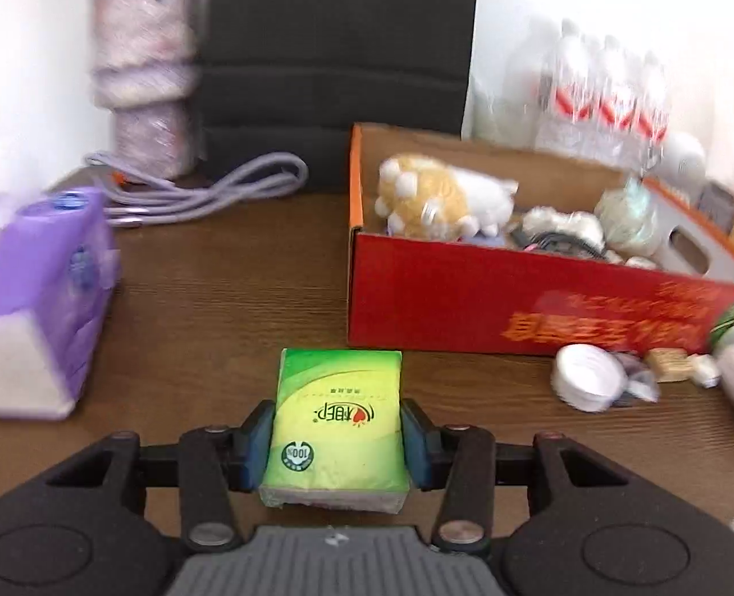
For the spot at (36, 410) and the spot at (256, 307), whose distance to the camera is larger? spot at (256, 307)
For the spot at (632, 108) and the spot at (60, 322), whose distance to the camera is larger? spot at (632, 108)
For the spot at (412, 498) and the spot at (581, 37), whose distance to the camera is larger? spot at (581, 37)
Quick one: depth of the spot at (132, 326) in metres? 0.228
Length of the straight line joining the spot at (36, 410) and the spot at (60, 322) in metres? 0.048
